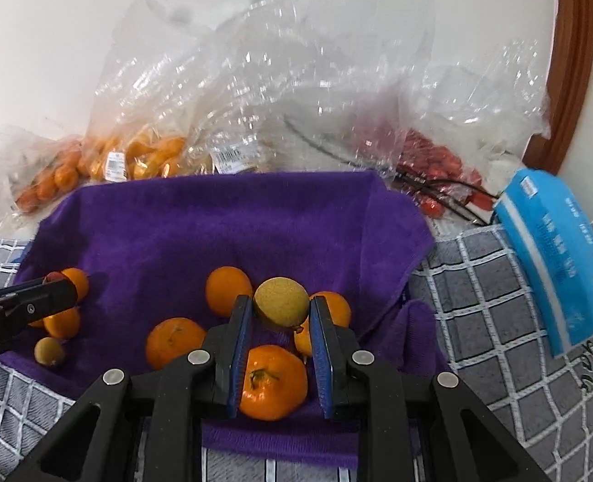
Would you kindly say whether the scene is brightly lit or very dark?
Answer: Fairly brightly lit
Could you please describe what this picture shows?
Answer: A black gripper holds a round yellow-green fruit above a purple cloth with several orange fruits on it, with clear plastic bags of produce behind and a blue packet to the right.
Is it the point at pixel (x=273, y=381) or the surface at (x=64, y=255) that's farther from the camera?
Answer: the surface at (x=64, y=255)
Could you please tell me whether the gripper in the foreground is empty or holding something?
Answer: Holding a round fruit
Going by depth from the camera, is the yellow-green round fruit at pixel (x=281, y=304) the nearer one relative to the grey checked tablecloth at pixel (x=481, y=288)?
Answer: yes
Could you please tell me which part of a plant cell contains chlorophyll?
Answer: The chloroplasts
